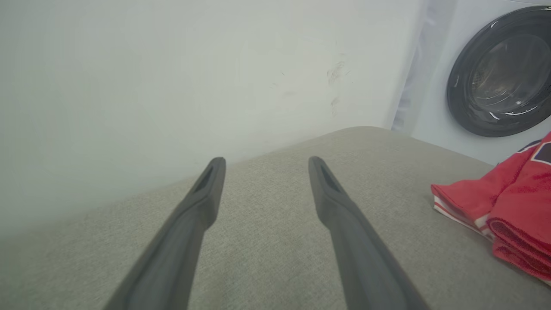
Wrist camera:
Question: Need to know the nearer one: pixel (382, 220) or pixel (165, 95). Format: JSON
Answer: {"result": "pixel (382, 220)"}

Question: Compared with pixel (495, 59), is pixel (476, 239) farther from the camera? Format: JSON
Answer: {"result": false}

Question: Give me the range from the camera to pixel (227, 190). I need it in meters. No need to be exact. Format: JSON
Answer: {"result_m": 0.29}

Question: How far away from the viewer does pixel (285, 221) sit, in meters? No need to be exact. Format: JSON
Answer: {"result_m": 0.23}

Question: How far does the camera sit from pixel (166, 26), in meters? No need to be exact. Format: JSON
Answer: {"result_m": 0.35}

Question: If I drew a straight line from pixel (285, 221) to pixel (165, 95), how long would it be, in meters? No need to be exact. Format: JSON
Answer: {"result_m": 0.32}

